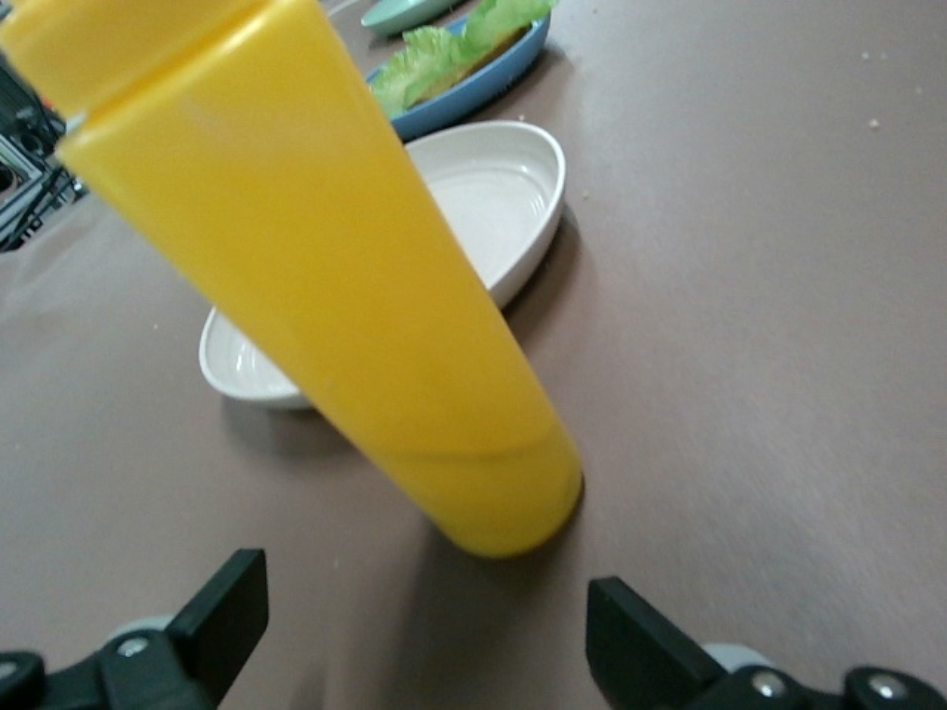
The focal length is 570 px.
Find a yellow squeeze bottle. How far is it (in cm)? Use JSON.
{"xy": [234, 133], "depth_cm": 7.6}
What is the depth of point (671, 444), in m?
0.161
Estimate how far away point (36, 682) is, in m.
0.101
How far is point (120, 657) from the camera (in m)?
0.101
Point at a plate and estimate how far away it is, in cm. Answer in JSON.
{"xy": [494, 173], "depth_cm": 30.2}
